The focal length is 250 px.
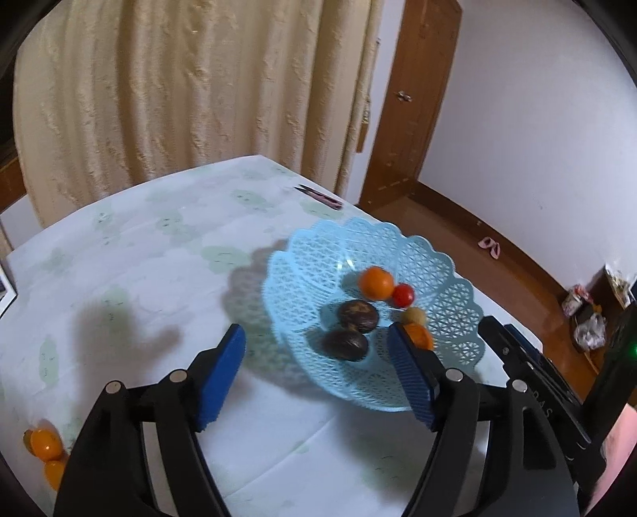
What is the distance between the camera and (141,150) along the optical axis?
1.433 ft

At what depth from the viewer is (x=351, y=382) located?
18.1cm

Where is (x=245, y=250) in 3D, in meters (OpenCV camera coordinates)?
(-0.089, -0.015, 0.301)

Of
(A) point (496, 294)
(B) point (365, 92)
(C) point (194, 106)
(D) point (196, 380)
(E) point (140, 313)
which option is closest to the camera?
(D) point (196, 380)

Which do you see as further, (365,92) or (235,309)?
(365,92)

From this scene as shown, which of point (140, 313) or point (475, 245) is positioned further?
point (475, 245)

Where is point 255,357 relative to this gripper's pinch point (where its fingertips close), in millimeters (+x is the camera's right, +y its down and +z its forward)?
(-54, 50, 72)

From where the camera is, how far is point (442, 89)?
158.6cm

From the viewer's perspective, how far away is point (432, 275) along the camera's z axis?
0.268m

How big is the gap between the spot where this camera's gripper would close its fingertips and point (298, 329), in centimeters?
8.2

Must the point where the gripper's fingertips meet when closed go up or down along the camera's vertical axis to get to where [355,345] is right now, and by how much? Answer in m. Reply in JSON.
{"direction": "down", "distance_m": 0.032}

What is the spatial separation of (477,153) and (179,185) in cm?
237.3

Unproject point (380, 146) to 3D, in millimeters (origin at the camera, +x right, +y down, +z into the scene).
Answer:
(432, -774, 1460)

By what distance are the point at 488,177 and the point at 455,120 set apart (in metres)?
0.623

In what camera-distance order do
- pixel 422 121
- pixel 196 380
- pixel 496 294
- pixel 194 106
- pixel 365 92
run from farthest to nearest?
1. pixel 422 121
2. pixel 496 294
3. pixel 365 92
4. pixel 194 106
5. pixel 196 380

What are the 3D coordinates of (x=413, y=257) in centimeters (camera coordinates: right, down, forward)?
(11.9, -0.6, 28.2)

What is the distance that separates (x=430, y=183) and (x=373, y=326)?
2471 mm

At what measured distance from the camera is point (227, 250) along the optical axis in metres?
0.297

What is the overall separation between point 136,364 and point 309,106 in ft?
3.049

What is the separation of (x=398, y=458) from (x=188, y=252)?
0.323m

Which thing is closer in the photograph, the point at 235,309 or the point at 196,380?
the point at 196,380

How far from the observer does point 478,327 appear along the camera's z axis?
0.160 meters

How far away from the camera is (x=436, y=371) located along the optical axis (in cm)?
7.6

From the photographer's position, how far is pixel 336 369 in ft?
0.623

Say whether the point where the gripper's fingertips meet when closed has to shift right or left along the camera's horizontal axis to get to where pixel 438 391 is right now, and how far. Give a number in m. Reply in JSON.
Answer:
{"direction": "right", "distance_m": 0.043}

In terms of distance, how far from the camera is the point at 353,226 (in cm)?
28.5

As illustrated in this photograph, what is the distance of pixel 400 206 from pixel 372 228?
82.03 inches
